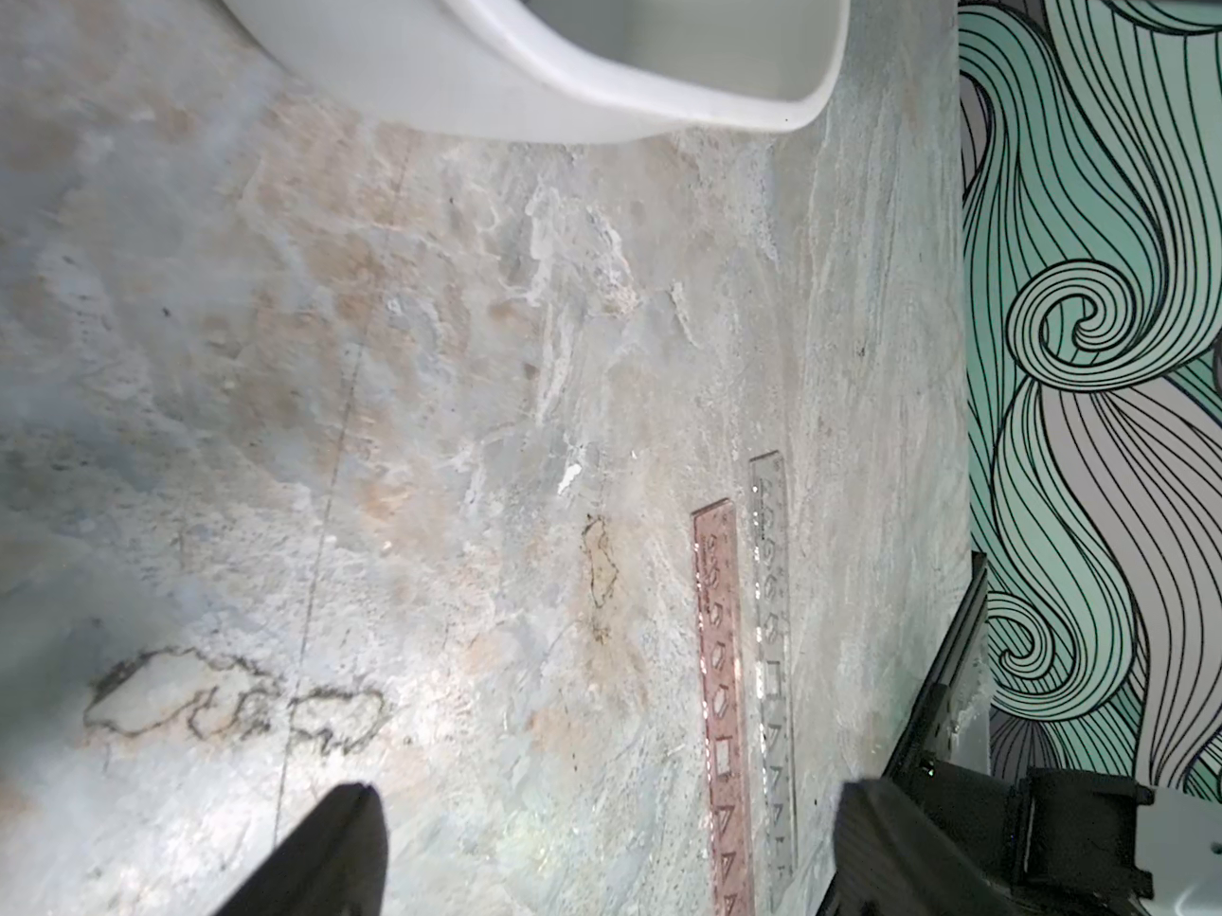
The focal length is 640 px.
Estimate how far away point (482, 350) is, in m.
0.167
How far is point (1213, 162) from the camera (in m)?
0.513
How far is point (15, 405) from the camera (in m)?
0.099
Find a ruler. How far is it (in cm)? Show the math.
Position in the image: (765, 470)
Edge pixels: (766, 454), (779, 902)
Apparent size = √((779 - 766)² + (902 - 454)²) = 448 px
Real size ≈ 21.2 cm
Depth = focal length × real size / apparent size = 640 × 21.2 / 448 = 30.3 cm
